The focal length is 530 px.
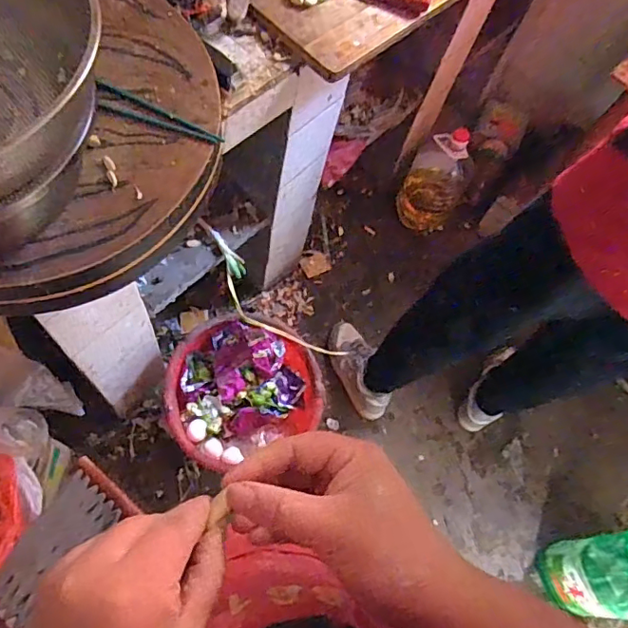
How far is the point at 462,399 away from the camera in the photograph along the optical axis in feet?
4.810

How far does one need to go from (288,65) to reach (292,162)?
0.267 meters

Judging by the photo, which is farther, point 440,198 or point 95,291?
point 440,198

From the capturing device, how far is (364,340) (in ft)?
4.709

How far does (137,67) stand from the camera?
62.6 centimetres

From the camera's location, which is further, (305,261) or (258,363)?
(305,261)

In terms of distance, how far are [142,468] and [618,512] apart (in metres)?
1.227

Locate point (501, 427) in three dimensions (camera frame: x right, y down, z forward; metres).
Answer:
(0.503, 0.305, 1.478)

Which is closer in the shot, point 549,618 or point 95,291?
point 549,618

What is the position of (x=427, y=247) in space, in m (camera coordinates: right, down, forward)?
(0.352, -0.209, 1.696)

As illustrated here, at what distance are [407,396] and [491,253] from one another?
1.498 feet

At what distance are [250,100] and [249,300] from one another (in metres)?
0.776

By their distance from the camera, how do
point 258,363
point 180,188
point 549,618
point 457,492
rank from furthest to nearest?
point 457,492 > point 258,363 > point 180,188 > point 549,618

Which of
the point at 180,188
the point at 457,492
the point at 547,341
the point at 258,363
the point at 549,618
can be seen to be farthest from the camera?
the point at 547,341

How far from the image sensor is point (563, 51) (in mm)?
1614

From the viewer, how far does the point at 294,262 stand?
151.0cm

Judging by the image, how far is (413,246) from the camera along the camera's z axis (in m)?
1.692

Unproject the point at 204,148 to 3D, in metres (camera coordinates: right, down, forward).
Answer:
(-0.123, -0.185, 0.589)

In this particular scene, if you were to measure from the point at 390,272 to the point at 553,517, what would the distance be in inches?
30.78

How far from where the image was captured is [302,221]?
4.345ft

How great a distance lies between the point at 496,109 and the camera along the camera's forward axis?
5.987ft

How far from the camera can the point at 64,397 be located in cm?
103.9

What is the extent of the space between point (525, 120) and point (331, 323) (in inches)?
40.29
